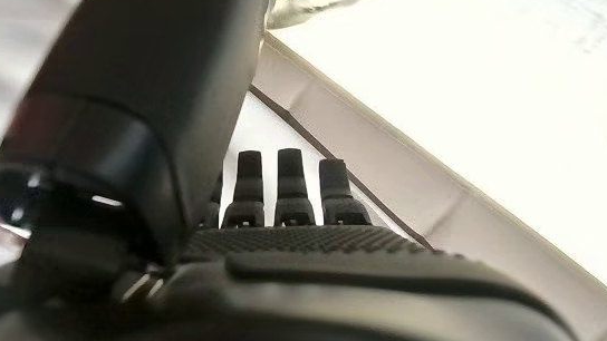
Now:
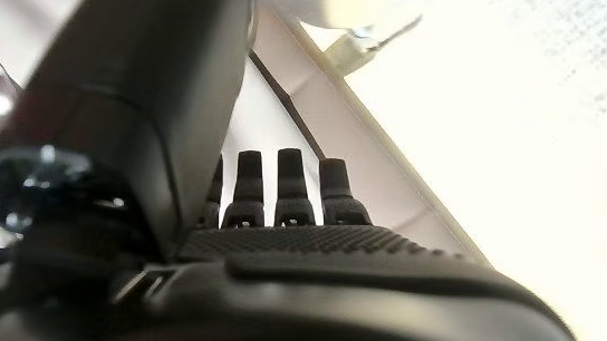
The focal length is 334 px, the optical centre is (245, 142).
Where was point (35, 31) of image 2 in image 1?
out of view
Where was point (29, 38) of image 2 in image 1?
out of view
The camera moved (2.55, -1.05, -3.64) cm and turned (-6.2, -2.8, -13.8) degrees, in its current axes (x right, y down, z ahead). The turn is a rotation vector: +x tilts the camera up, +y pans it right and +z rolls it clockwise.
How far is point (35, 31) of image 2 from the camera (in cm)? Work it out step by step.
Same point in image 1: out of view, so can't triangulate
Depth ≈ 42.5 cm
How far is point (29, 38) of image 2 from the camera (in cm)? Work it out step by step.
Same point in image 1: out of view, so can't triangulate
Depth ≈ 42.4 cm
